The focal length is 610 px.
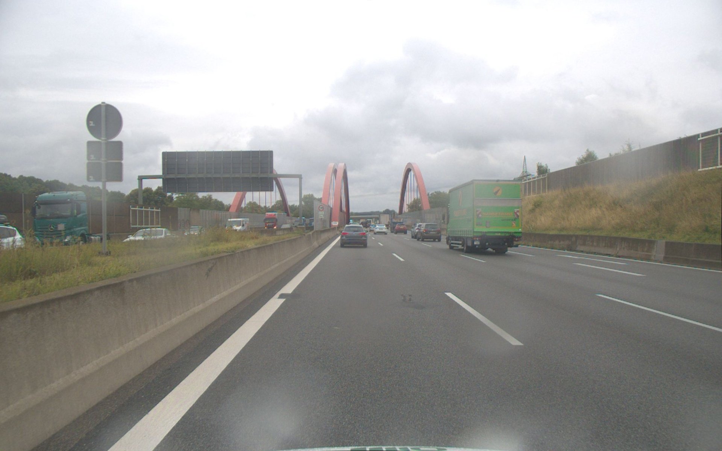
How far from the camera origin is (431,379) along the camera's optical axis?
19.7ft

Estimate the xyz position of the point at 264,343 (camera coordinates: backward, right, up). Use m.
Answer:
(-7.88, -1.33, -1.50)

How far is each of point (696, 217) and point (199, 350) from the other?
30824mm

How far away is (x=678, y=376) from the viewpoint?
631cm

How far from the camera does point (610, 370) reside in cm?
646

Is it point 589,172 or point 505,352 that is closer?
point 505,352

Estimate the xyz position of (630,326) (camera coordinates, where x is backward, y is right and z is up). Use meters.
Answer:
(-9.33, 4.05, -1.54)

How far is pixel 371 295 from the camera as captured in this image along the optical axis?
43.4 feet

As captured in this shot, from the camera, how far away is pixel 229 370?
6394 mm

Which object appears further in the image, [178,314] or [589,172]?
[589,172]

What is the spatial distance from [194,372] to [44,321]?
6.71 feet

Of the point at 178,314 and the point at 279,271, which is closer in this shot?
the point at 178,314

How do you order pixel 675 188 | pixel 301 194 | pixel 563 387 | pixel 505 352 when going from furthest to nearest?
pixel 301 194 → pixel 675 188 → pixel 505 352 → pixel 563 387

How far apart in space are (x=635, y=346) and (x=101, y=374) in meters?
6.41

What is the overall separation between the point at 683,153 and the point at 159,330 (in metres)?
43.4

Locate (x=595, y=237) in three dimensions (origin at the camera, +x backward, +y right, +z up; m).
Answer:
(-36.10, 13.57, -0.90)

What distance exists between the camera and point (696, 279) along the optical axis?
18119 mm

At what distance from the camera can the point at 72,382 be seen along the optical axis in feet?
15.3

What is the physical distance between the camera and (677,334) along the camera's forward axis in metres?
8.79

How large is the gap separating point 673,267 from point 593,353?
18394 mm

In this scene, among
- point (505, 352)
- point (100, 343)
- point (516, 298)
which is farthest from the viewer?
point (516, 298)

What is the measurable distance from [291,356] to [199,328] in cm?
199

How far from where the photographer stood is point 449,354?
24.0ft
